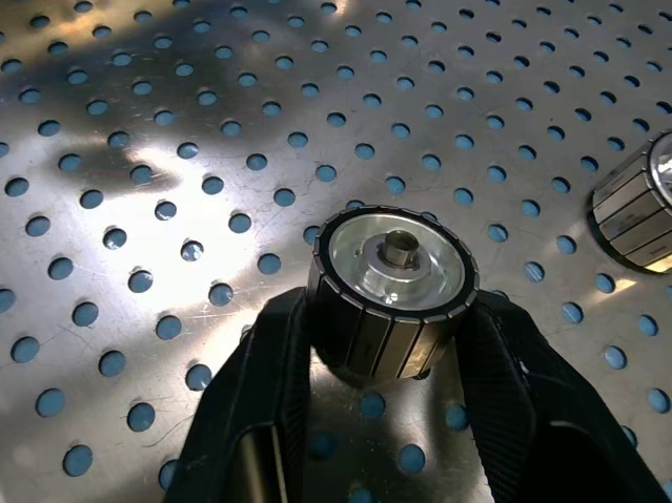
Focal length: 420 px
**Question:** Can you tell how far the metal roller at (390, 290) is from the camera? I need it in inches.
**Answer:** about 3.3in

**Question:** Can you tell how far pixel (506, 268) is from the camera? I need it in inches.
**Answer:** about 4.6in

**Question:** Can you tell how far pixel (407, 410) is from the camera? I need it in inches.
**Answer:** about 3.8in

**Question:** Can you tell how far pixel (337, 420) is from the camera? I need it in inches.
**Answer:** about 3.8in

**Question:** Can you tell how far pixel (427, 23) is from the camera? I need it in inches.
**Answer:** about 6.2in

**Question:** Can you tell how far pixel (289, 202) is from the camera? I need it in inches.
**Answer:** about 4.7in

